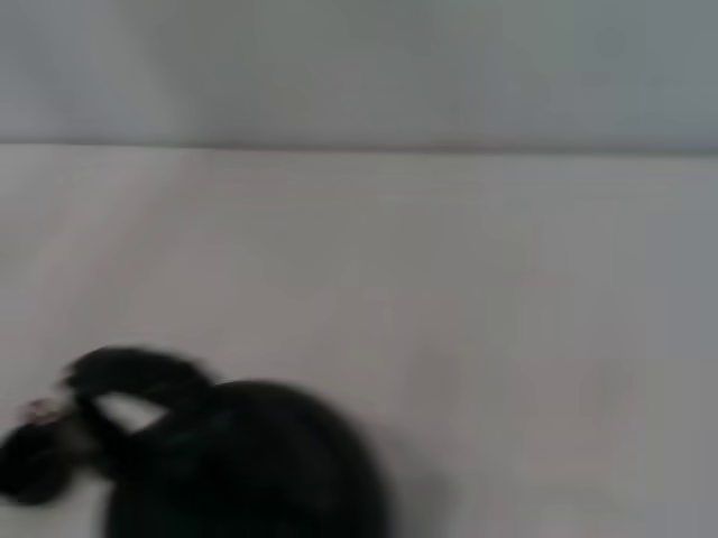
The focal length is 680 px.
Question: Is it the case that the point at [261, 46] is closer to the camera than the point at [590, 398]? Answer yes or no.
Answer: no

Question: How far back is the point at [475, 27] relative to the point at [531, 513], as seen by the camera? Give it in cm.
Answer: approximately 13.5 cm

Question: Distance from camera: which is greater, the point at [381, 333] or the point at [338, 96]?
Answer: the point at [338, 96]

